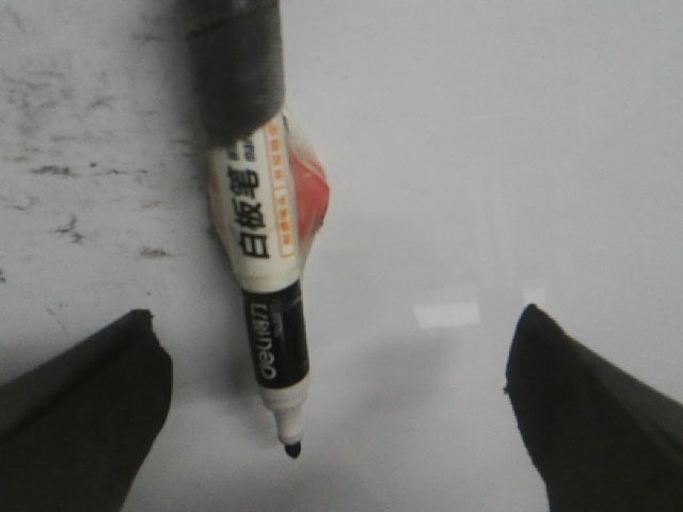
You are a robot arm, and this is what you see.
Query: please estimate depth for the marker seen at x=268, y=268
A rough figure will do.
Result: 12cm
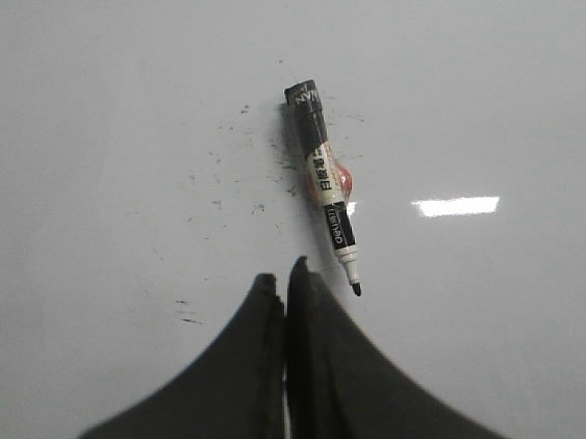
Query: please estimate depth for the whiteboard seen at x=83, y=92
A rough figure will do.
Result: 35cm
